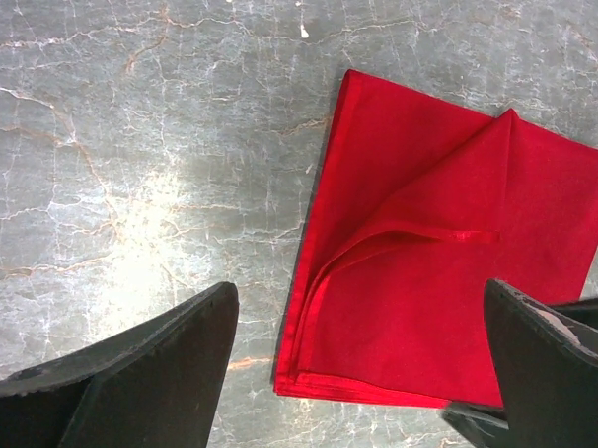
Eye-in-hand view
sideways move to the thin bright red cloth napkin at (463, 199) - 7.8 cm right
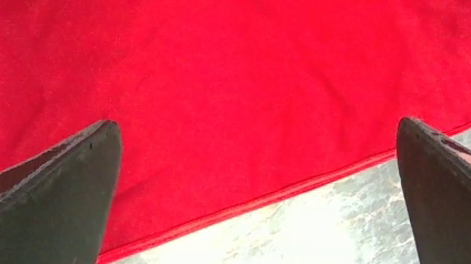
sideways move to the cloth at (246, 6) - 0.7 cm left
